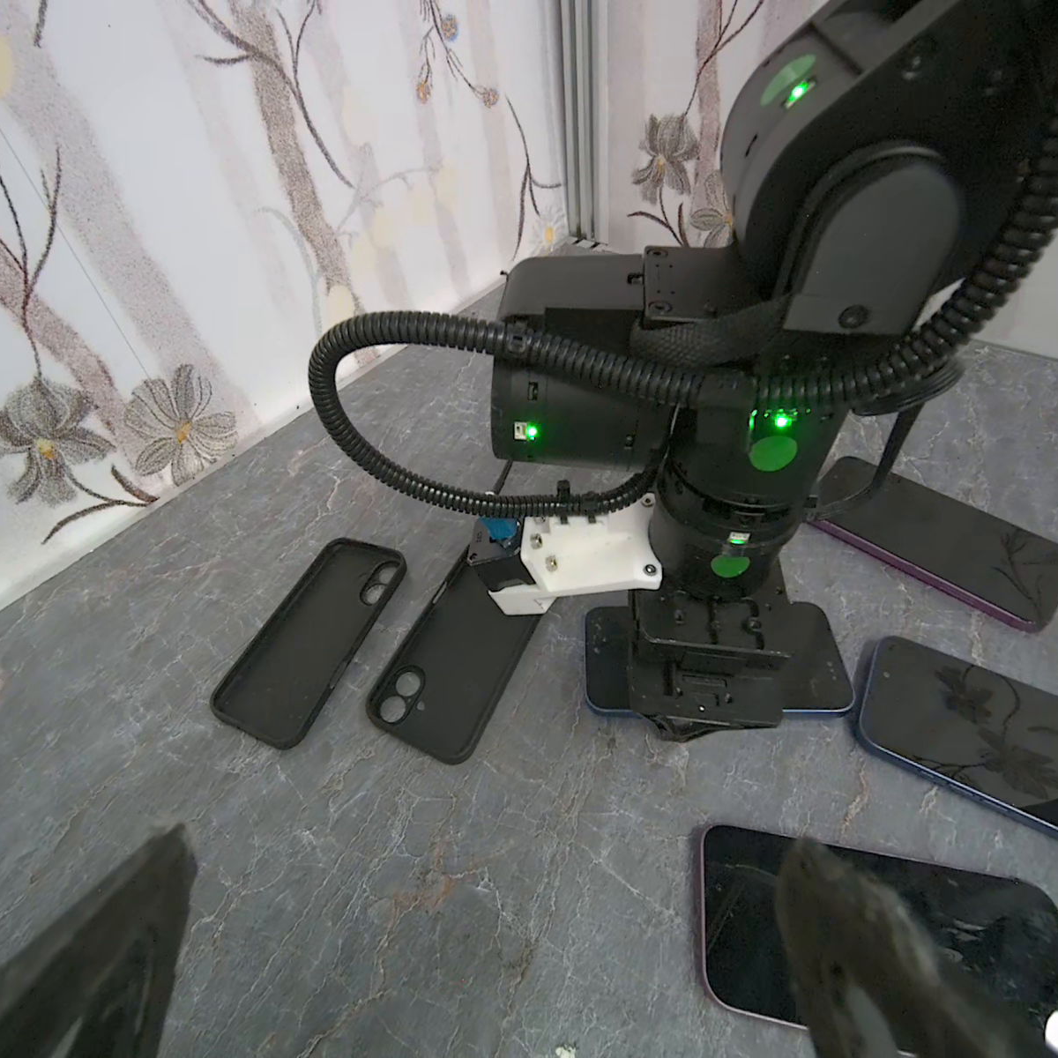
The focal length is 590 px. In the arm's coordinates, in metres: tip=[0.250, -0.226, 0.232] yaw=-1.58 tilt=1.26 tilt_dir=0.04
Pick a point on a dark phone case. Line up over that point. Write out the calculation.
Dark phone case: at (284, 674)
Going straight down, the gripper lands at: (553, 1052)
Gap right in the image ~ -0.164 m
Gap up in the image ~ 0.187 m
Image right, in the arm's axes = (cos(yaw), sin(yaw)) = (cos(-1.58), sin(-1.58)) = (-0.009, -1.000)
Image up, in the arm's axes = (-sin(yaw), cos(yaw)) = (1.000, -0.009)
Move = gap right * image right + gap up * image up = -0.164 * (-0.009, -1.000) + 0.187 * (1.000, -0.009) = (0.188, 0.162) m
New position = tip + move = (0.250, -0.226) + (0.188, 0.162) = (0.438, -0.064) m
Length of the move = sqrt(0.188**2 + 0.162**2) = 0.248 m
Lined up to begin with (within 0.02 m)? 0.248 >= 0.02, so no
